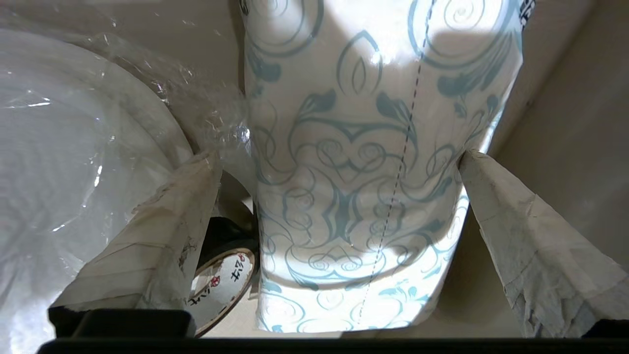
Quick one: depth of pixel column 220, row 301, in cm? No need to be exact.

roughly 16 cm

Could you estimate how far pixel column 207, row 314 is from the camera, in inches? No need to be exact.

roughly 6 in

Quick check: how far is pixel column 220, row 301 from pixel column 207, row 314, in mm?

roughly 9 mm

